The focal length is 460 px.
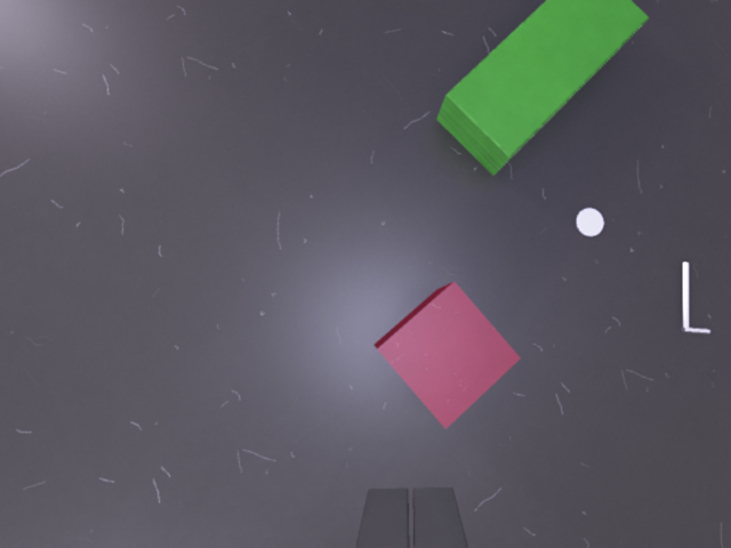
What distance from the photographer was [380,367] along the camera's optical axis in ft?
1.026

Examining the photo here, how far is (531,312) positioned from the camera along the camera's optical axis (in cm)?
31.8

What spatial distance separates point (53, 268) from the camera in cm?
31.7

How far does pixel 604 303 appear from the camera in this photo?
1.049ft

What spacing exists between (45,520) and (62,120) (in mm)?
253

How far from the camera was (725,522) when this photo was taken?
0.304 metres

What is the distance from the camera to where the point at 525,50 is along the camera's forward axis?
29.9 cm

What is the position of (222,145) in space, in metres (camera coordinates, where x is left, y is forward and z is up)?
(0.097, 0.328, 0.088)

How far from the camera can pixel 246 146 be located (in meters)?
0.328

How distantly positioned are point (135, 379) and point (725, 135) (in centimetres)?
46.5

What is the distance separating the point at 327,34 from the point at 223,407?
0.884 feet

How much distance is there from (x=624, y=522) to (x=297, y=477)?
0.227 m

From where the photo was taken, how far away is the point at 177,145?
32.8cm

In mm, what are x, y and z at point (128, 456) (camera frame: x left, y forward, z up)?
(147, 305, -114)
